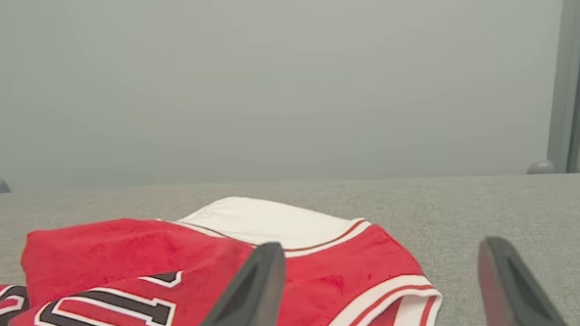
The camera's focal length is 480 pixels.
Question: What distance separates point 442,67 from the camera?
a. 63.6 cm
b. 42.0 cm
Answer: a

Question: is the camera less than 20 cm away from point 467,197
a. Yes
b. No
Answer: b

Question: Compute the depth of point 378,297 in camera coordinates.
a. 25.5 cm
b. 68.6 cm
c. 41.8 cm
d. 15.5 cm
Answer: a

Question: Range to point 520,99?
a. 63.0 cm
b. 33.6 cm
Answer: a

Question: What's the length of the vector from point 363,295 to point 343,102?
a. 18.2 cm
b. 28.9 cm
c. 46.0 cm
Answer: c

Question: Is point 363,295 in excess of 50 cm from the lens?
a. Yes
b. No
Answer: b

